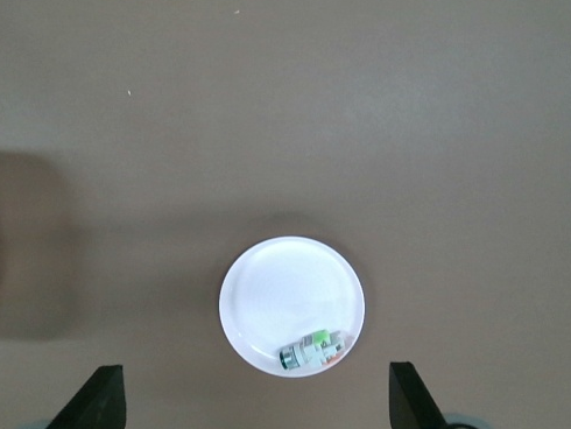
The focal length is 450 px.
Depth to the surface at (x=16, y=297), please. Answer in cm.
Approximately 61.0 cm
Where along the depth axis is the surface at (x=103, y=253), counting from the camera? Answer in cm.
Approximately 59.6 cm
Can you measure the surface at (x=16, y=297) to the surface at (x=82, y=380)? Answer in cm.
Approximately 14.4 cm
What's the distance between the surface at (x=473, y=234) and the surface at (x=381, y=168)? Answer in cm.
Approximately 14.4 cm
